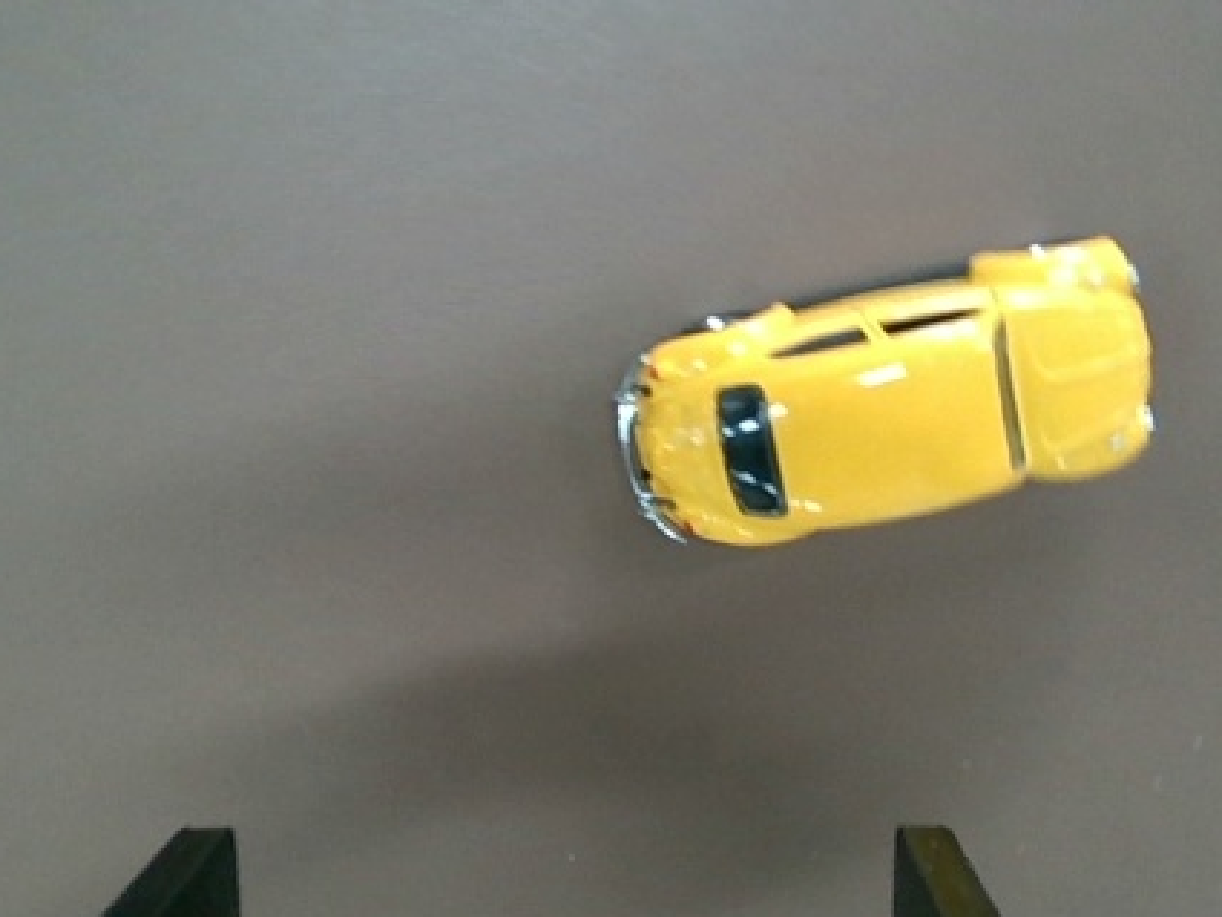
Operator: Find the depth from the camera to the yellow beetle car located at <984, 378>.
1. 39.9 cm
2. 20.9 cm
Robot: 2
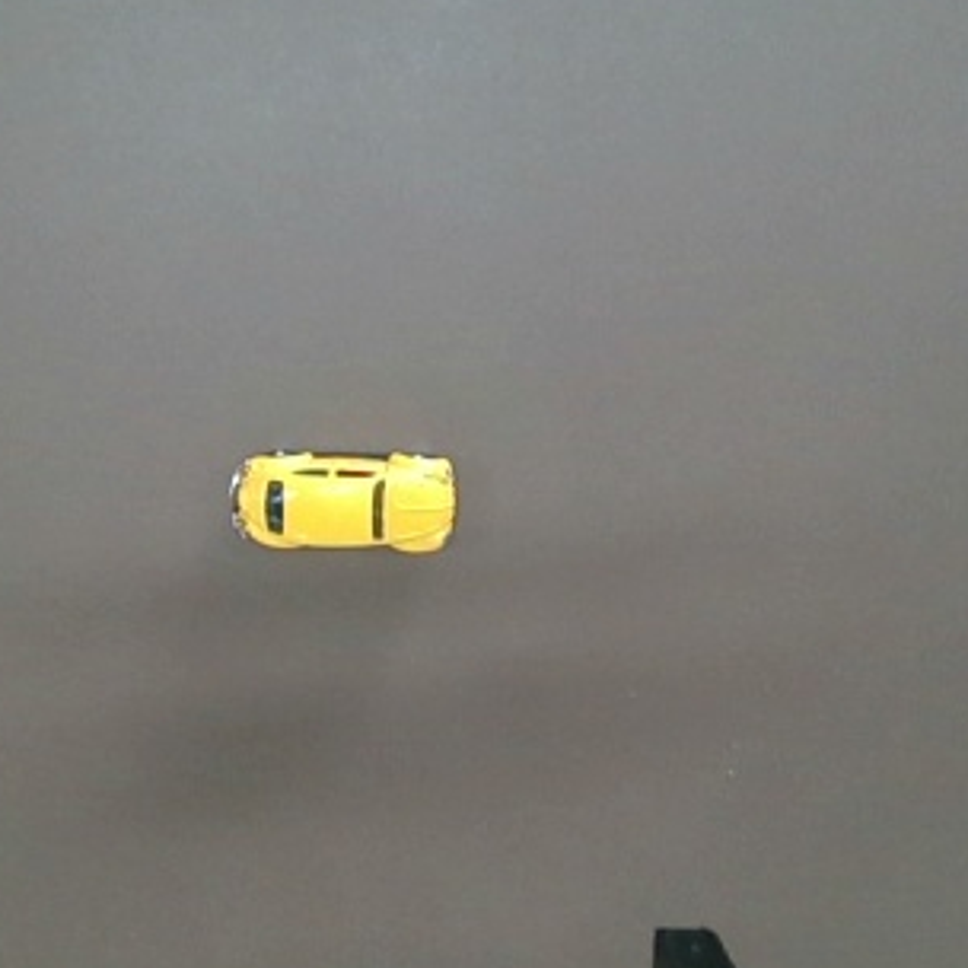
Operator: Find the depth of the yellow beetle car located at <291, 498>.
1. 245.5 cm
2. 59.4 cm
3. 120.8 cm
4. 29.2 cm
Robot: 2
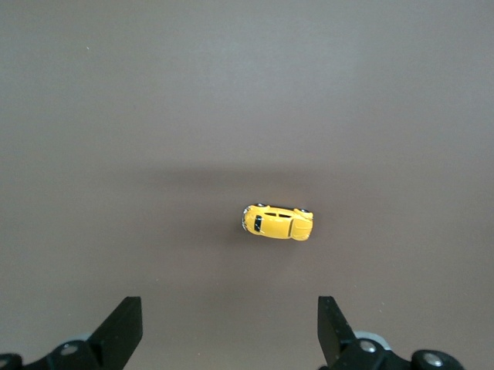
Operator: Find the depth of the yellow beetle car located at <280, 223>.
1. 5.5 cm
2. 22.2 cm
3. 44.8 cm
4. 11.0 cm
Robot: 3
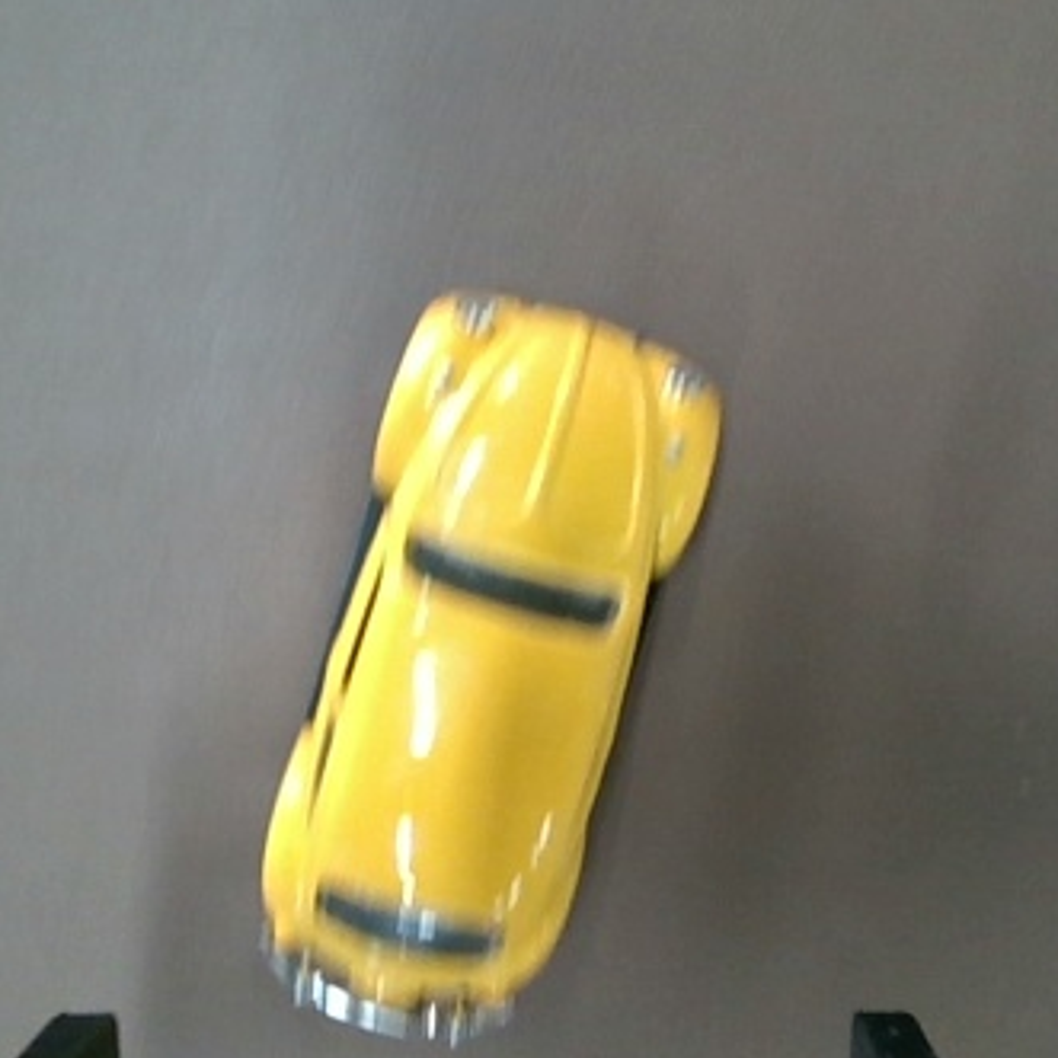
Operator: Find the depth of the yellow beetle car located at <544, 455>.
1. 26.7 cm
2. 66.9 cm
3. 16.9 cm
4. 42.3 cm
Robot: 3
